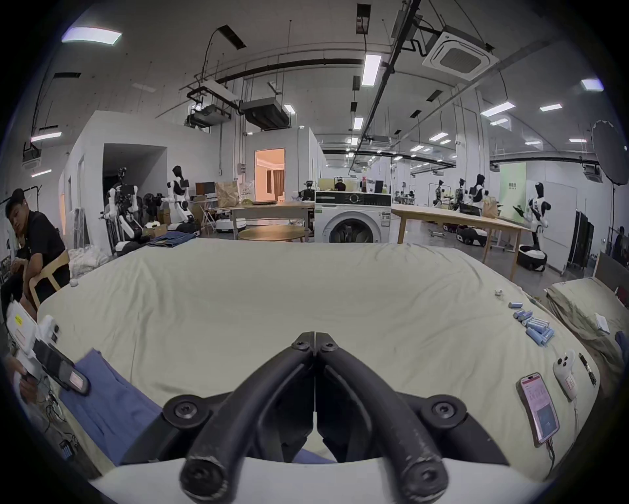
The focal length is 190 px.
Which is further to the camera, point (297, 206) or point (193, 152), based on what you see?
point (193, 152)

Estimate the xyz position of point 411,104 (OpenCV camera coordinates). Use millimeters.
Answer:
(4288, -6506, 5800)

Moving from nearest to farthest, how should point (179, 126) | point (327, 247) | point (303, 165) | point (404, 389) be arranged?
point (404, 389)
point (327, 247)
point (179, 126)
point (303, 165)

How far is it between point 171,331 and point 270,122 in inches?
247.12

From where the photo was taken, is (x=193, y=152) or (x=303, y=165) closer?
(x=193, y=152)

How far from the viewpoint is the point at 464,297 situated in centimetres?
43.2

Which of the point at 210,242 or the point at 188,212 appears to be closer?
the point at 210,242

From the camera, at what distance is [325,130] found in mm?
7446

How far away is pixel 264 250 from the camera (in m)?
0.88

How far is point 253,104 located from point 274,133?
64.03 inches

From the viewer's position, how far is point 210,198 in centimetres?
459.1

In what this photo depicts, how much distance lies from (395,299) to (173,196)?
4.13 m

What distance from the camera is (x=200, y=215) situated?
4.17 meters

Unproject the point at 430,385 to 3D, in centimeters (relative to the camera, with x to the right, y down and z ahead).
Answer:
(18.5, 21.2, 21.0)

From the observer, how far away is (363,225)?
140.6 centimetres

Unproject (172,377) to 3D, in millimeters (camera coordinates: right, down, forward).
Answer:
(-238, 209, 204)

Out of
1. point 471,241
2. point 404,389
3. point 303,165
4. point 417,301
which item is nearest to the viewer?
point 404,389

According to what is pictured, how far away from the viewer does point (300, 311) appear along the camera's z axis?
42.3 centimetres

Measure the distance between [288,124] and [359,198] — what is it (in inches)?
233.52

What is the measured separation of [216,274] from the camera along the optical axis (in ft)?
1.96

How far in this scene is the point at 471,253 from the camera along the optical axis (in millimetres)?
2665

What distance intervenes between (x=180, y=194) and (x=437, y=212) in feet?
13.81

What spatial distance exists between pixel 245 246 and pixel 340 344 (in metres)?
0.78
